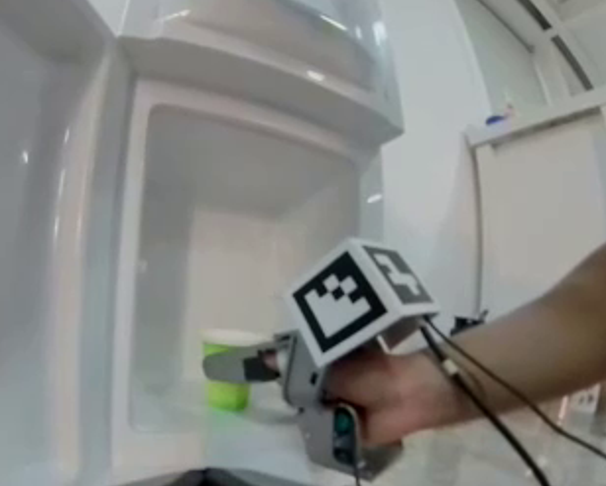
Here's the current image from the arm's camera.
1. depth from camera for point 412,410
19.5 cm
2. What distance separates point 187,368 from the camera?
34.8 cm
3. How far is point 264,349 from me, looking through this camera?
22.5 cm
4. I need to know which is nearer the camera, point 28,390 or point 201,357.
point 28,390
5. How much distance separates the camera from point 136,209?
21.0 cm
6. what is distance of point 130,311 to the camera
19.2 cm
